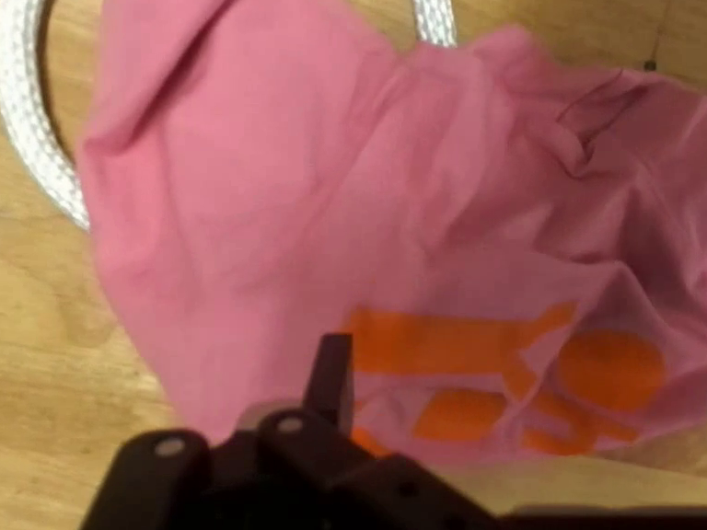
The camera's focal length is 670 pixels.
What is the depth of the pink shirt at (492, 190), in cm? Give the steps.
Real span ≈ 15.4 cm
Endpoints: (467, 460), (508, 27)
Span in the image = √((508 − 467)² + (460 − 27)²) = 435 px
Distance = focal length × real span / span in the image = 670 × 15.4 / 435 = 23.7 cm
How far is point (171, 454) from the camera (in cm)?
10.5
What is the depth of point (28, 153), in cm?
22.7
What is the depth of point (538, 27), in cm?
24.1
